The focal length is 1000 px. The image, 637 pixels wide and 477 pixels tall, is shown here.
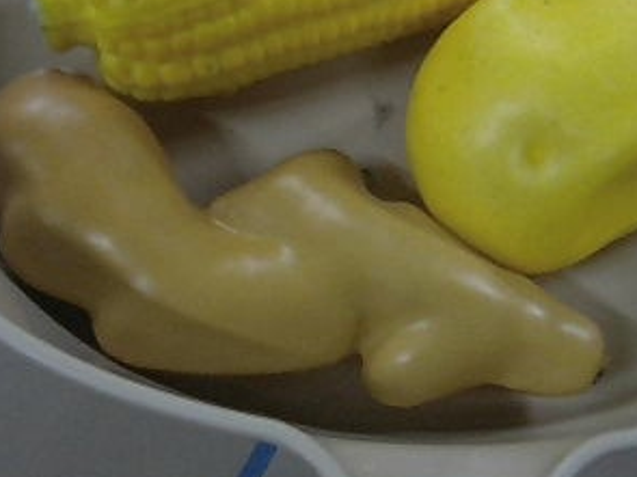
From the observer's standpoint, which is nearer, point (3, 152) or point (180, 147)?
point (3, 152)

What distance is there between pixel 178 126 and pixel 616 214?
95mm

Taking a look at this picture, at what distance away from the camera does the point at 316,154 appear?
0.665 feet

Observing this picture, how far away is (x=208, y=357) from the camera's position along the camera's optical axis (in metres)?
0.188

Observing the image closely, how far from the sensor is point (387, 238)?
0.630 ft

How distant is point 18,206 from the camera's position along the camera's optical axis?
0.191 m

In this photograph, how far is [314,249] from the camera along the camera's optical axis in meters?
0.190

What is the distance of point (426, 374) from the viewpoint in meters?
0.190

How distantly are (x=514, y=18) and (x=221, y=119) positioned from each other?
6.8 centimetres

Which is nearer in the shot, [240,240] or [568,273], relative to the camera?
[240,240]

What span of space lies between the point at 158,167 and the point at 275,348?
4.2 centimetres

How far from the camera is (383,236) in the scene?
0.192 metres

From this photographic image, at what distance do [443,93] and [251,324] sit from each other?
0.060m

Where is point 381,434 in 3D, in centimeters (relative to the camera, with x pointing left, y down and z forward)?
(-1.2, 3.8, 19.3)

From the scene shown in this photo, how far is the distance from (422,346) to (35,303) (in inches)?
2.90

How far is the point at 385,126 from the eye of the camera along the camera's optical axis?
228 mm

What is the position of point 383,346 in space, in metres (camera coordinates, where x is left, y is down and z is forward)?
(-0.012, 0.021, 0.192)

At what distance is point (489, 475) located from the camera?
0.500 feet

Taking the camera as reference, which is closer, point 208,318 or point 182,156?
point 208,318

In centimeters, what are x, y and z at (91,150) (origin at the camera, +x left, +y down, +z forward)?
(4.3, -1.7, 19.2)

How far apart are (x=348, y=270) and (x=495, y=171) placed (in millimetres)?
34
